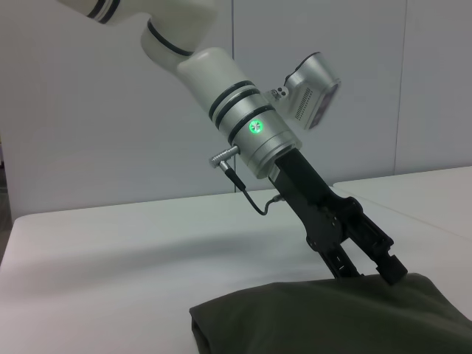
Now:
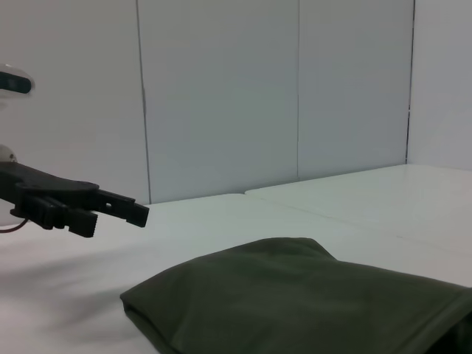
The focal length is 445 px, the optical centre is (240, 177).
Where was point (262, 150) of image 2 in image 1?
[356, 141]
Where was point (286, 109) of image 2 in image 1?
[386, 96]
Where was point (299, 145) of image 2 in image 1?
[398, 136]
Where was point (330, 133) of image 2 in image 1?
[436, 122]
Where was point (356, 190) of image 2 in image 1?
[461, 190]
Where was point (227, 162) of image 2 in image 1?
[317, 152]
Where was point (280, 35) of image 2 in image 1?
[384, 16]
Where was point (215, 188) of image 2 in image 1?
hidden
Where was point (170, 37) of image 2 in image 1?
[264, 22]
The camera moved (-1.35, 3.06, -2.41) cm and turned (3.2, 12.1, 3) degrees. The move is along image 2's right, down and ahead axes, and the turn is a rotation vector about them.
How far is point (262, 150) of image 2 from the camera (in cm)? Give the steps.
Same point in image 1: (356, 141)
Lens distortion: small
With the camera's turn undone = (356, 141) rotated by (-3.2, -12.1, -3) degrees = (258, 163)
Parallax in y = 163 - 150 = 13 px
Pixels from centre = 163 - 177 = -14 px
Depth = (focal length * move down - pixels from centre * move ahead) / parallax = (445 * 3.06 - (-14) * (-2.41)) / 13 = (1361.7 - 33.74) / 13 = 1327.96 / 13 = 102.2 cm
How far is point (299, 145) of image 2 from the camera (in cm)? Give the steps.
Same point in image 1: (398, 136)
Lens distortion: small
With the camera's turn undone = (398, 136) rotated by (-3.2, -12.1, -3) degrees = (296, 157)
Parallax in y = 157 - 145 = 12 px
Pixels from centre = 157 - 177 = -20 px
Depth = (focal length * move down - pixels from centre * move ahead) / parallax = (445 * 3.06 - (-20) * (-2.41)) / 12 = (1361.7 - 48.2) / 12 = 1313.5 / 12 = 109.5 cm
